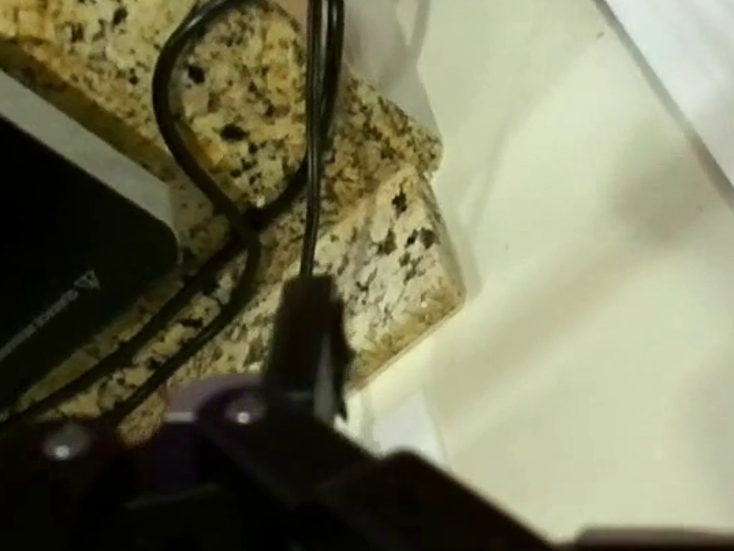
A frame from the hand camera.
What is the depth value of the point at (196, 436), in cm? It's roughly 11.4 centimeters from the lens.
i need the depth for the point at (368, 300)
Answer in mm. The point at (368, 300) sits about 537 millimeters away.
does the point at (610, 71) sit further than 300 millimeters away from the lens yes
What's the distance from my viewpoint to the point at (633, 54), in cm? Roughly 51.2 centimeters from the viewpoint.
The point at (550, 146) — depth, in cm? Close to 52.3 centimeters.
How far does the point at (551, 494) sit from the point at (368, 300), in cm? 16.1 centimeters or so.
